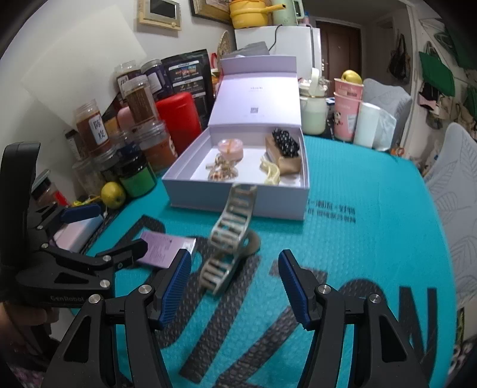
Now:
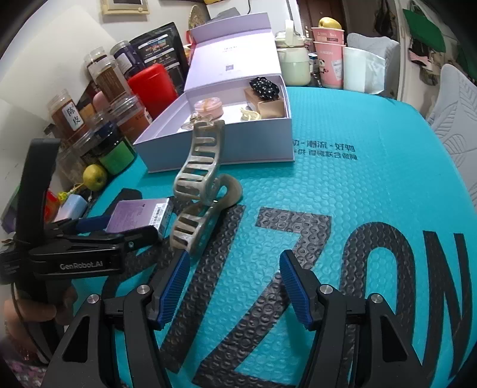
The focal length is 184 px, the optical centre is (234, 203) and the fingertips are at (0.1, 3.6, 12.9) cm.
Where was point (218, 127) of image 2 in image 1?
[253, 194]
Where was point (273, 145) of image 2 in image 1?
[289, 207]
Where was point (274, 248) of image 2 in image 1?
[282, 293]
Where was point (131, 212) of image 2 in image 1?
[158, 245]
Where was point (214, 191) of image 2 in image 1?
[241, 245]
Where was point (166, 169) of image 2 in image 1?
[188, 206]
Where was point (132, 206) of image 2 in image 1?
[158, 239]
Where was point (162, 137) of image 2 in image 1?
[193, 180]
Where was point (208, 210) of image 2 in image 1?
[234, 258]
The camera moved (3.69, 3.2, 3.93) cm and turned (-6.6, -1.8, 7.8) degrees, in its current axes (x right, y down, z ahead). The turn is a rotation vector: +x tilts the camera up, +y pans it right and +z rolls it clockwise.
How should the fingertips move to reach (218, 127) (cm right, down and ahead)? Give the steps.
In image 1: (253, 194)
Lens distortion: too large to triangulate
Depth ≈ 15.1 cm
Right of the camera ≈ -1.4 cm
Down from the camera ≈ -6.7 cm
Offset = (right, down, depth) - fingertips = (-1.4, -6.7, 15.1) - (0.1, 3.6, 12.9) = (-1.5, -10.3, 2.2) cm
Is that point where the fingertips would close? no
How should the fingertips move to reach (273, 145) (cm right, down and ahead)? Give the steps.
In image 1: (289, 207)
Lens distortion: small
Without the rotation = (289, 207) rotated by (6.6, 1.8, -7.8) degrees = (294, 178)
Shift in y = 178 - 145 = 33 px
Pixels from centre = 178 - 203 = -25 px
Depth = (focal length · move down - pixels from centre · move ahead) / shift = (184 · 3.2 - (-25) · 3.93) / 33 = (588.8 - (-98.25)) / 33 = 687.05 / 33 = 20.8 cm
Right of the camera ≈ 4.6 cm
Down from the camera ≈ -6.9 cm
Offset = (right, down, depth) - fingertips = (4.6, -6.9, 20.8) - (0.1, 3.6, 12.9) = (4.5, -10.5, 7.9) cm
Is that point where the fingertips would close? no
